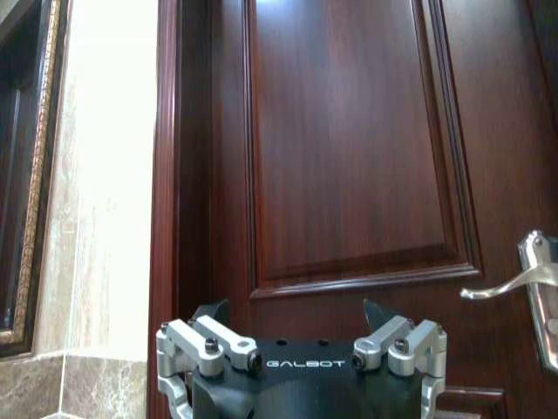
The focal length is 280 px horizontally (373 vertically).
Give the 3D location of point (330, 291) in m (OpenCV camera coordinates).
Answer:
(0.094, 0.112, 0.554)

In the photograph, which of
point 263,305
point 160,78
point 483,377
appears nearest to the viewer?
point 483,377

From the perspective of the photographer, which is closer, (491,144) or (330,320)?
(491,144)

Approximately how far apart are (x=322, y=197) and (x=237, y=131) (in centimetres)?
27.7

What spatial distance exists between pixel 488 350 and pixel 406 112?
32.0 cm

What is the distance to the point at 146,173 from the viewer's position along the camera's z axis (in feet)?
2.502

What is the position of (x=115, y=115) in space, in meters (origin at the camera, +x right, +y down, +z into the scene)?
(-0.524, -0.232, 0.882)

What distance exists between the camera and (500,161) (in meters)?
0.443

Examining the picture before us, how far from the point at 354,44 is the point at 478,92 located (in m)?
0.242

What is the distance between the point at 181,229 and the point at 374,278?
0.427 metres

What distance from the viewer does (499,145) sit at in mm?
446

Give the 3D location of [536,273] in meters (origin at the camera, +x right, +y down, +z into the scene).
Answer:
(0.333, 0.058, 0.371)

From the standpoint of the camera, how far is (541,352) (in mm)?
384

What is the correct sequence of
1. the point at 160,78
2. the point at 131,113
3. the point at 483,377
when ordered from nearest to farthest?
the point at 483,377 < the point at 160,78 < the point at 131,113

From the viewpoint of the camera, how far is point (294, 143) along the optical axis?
63.7 cm

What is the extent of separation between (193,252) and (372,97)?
47.0 cm

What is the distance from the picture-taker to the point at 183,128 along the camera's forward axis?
0.696 metres

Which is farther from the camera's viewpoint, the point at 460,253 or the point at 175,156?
the point at 175,156

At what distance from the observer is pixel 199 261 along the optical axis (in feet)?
2.242

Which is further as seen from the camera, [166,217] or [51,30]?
[51,30]

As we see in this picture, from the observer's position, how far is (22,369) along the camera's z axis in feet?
2.333

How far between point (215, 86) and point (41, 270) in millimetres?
608

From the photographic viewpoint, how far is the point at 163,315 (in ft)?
2.000
